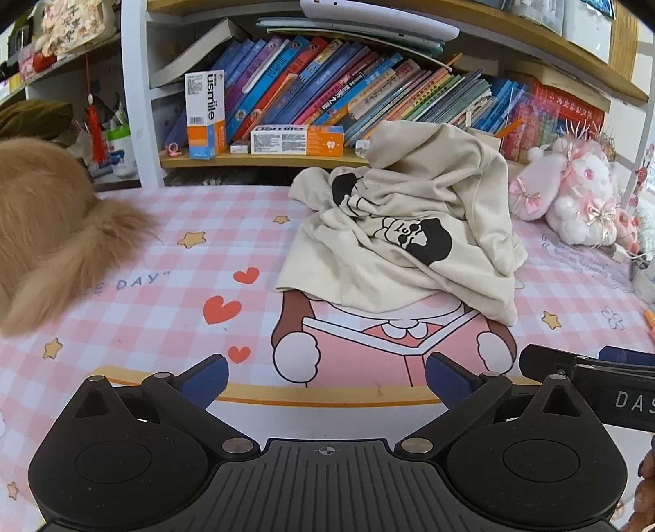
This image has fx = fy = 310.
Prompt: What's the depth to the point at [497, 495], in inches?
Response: About 1.6 inches.

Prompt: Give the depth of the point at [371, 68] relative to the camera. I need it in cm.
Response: About 39.3 centimeters.

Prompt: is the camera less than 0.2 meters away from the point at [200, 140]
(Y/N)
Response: N

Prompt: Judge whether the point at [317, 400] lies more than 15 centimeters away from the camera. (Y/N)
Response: Y

